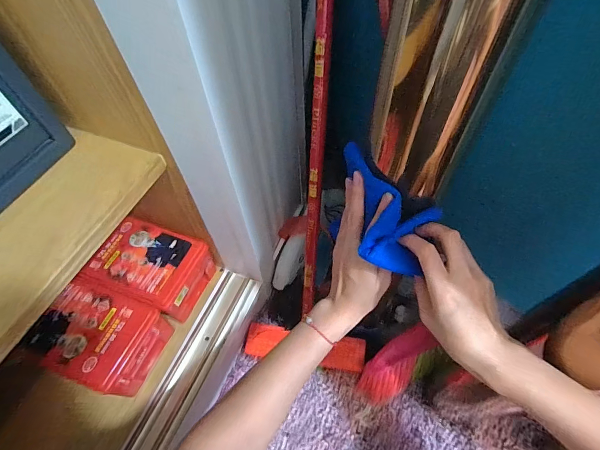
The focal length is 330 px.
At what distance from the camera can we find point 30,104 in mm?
390

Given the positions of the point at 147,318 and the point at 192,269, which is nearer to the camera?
the point at 147,318

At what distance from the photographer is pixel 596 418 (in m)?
0.25

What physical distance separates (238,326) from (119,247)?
0.830ft

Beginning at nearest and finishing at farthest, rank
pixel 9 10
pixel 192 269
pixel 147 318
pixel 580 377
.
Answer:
pixel 580 377 → pixel 9 10 → pixel 147 318 → pixel 192 269

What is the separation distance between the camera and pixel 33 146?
40.6 centimetres

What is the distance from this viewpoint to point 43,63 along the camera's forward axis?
38.0 cm

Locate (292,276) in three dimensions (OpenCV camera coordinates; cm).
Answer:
(-1.5, 10.9, 69.4)

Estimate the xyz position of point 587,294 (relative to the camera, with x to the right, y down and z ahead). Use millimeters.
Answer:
(252, 61, 276)

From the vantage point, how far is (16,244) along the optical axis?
0.36 metres

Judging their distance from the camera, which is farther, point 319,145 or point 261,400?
point 319,145

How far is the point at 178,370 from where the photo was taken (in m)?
0.58

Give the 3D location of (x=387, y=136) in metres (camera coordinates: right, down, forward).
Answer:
(0.084, -0.084, 0.314)

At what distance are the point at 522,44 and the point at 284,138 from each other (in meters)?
0.39

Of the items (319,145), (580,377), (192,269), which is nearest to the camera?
(580,377)

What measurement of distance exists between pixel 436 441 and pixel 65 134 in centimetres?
75.9

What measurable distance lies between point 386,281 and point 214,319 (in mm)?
379

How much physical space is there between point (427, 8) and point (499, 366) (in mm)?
298

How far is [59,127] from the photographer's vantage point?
42.3cm

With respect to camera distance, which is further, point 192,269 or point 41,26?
point 192,269

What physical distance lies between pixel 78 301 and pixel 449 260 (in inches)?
22.12

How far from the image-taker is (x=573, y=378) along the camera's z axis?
0.29 metres

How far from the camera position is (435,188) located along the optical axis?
0.34 meters
